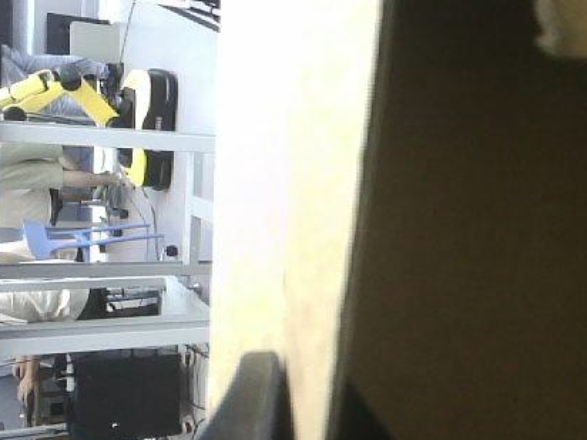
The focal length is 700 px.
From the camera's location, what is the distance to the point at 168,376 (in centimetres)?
360.6

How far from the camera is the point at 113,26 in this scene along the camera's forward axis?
18.464 ft

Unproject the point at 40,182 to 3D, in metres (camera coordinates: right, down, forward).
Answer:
(-1.554, -0.228, 4.326)

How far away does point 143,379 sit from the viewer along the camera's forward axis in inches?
139.62

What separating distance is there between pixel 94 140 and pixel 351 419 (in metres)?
1.657

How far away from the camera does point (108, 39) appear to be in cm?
559.7

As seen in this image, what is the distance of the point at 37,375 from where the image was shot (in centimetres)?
359.0

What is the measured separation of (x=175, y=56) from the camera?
4583mm

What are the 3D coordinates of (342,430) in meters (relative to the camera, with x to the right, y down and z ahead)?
(0.006, 0.026, 0.088)

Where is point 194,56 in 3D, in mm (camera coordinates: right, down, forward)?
(-604, -1001, 4286)

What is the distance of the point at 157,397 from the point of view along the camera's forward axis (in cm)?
359.0

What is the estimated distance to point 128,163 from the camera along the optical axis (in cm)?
513.0

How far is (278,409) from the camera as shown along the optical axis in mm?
98
